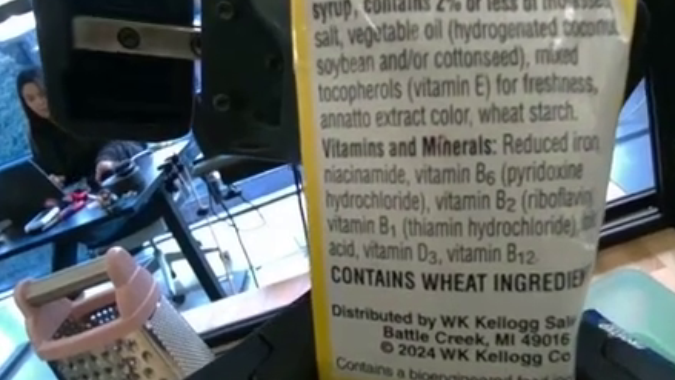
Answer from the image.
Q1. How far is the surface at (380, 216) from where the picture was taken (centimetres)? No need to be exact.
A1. 6 cm

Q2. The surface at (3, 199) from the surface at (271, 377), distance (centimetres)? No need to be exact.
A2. 264 cm

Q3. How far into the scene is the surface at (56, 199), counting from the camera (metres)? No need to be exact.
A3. 2.22 m

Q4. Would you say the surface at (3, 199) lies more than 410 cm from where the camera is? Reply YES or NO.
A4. NO

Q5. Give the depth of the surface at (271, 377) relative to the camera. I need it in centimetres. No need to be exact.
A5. 6 cm

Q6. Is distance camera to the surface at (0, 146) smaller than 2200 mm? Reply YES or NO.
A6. NO

